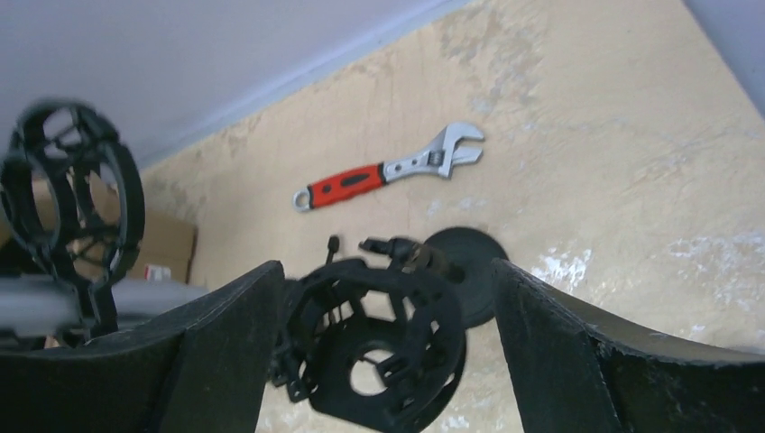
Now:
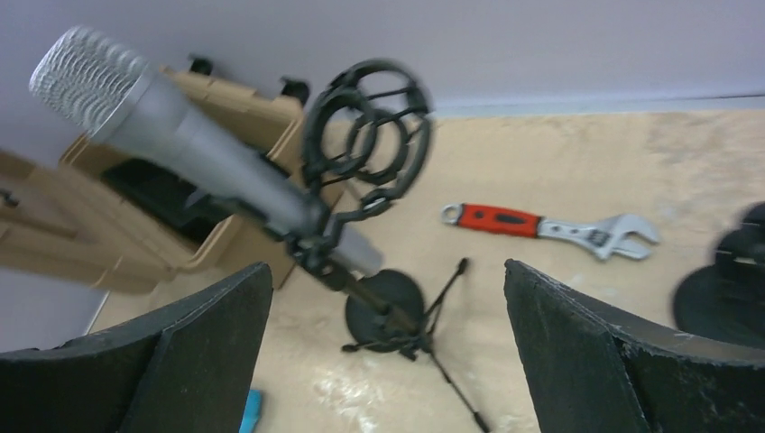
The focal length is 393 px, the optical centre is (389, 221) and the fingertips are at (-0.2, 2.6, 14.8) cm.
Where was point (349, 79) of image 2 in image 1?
[24, 135]
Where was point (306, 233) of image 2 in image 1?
[74, 319]
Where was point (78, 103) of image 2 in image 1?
out of view
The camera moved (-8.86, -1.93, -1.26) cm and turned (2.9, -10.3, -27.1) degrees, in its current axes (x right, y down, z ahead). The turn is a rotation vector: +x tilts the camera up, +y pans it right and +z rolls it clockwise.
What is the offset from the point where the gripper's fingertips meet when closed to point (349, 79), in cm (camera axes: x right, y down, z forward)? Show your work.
Match in image 1: (24, 135)
Lens distortion: small
Corrected for the turn = (24, 135) rotated by (-2.9, 10.3, 27.1) degrees = (201, 44)
Parallax in x = 201 - 349 = -148 px
Pixels from centre = 201 - 389 = -188 px
Depth = (focal length * move right - pixels from centre * move ahead) / parallax = (393 * (-8.86) - (-188) * (-1.26)) / (-148) = (-3481.98 - 236.88) / (-148) = -3718.86 / (-148) = 25.1 cm
Right of the camera = (x - centre x) * depth / focal length = (349 - 389) * 25.1 / 393 = -2.6 cm
Down from the camera = (y - centre y) * depth / focal length = (79 - 221) * 25.1 / 393 = -9.1 cm
From the fingertips = (right, down, depth) - fingertips = (-2.6, -9.1, 25.1) - (-0.2, 2.6, 14.8) = (-2.4, -11.7, 10.3) cm
Between the fingers? no
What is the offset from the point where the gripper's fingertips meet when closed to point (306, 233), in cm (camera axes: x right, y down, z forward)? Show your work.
Match in image 1: (74, 319)
Lens distortion: small
Corrected for the turn = (74, 319) rotated by (-2.9, 10.3, 27.1) degrees = (161, 204)
Parallax in x = 161 - 306 = -145 px
Pixels from centre = 161 - 389 = -228 px
Depth = (focal length * move right - pixels from centre * move ahead) / parallax = (393 * (-8.86) - (-228) * (-1.26)) / (-145) = (-3481.98 - 287.28) / (-145) = -3769.26 / (-145) = 26.0 cm
Right of the camera = (x - centre x) * depth / focal length = (306 - 389) * 26.0 / 393 = -5.5 cm
Down from the camera = (y - centre y) * depth / focal length = (233 - 221) * 26.0 / 393 = 0.8 cm
From the fingertips = (right, down, depth) - fingertips = (-5.5, 0.8, 26.0) - (-0.2, 2.6, 14.8) = (-5.3, -1.8, 11.2) cm
Between the fingers? no
